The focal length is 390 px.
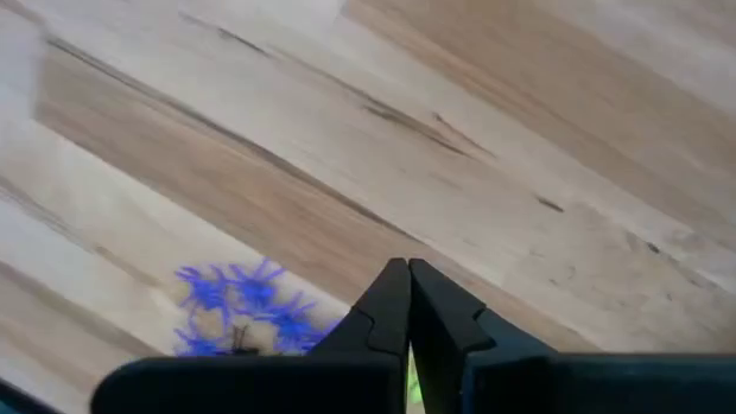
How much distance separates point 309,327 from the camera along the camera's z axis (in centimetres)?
17.3

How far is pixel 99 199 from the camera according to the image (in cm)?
17.5

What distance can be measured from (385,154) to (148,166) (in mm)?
101

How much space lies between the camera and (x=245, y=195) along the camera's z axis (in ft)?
0.52

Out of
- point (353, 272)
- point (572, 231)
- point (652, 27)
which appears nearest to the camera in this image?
point (652, 27)

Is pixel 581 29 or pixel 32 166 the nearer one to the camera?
pixel 581 29

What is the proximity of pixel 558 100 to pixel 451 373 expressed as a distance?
94mm

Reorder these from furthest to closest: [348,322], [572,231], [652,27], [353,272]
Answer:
1. [353,272]
2. [572,231]
3. [652,27]
4. [348,322]

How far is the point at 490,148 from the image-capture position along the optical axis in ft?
0.42

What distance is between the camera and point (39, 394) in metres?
0.24

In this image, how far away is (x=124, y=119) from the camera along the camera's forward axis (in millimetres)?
157

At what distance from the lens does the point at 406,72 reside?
0.13 m

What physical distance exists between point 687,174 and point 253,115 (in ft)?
0.48

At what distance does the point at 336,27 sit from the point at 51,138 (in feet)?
0.45

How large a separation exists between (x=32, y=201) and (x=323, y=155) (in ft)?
0.49

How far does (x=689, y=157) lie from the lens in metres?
0.12

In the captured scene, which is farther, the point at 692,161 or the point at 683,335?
the point at 683,335

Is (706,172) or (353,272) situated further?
(353,272)

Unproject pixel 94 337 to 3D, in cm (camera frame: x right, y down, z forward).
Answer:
(-14.8, 7.1, 20.9)

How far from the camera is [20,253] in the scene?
0.650 ft

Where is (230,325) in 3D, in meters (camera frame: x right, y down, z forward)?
(-0.065, 0.056, 0.183)

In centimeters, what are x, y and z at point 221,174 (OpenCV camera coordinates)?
(-5.9, -1.3, 15.6)

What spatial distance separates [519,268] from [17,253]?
9.56 inches
